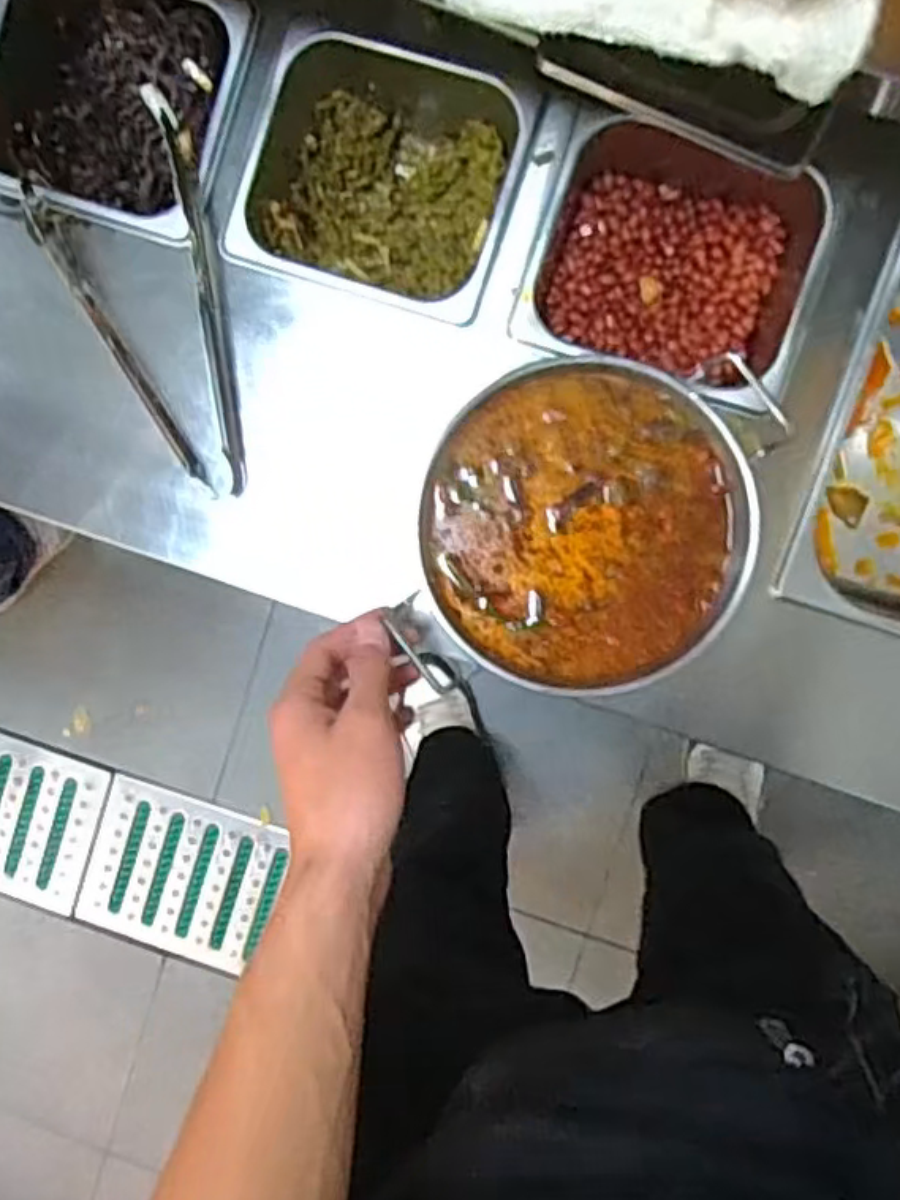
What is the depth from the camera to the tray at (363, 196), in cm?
63.3
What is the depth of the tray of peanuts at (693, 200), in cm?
61.1
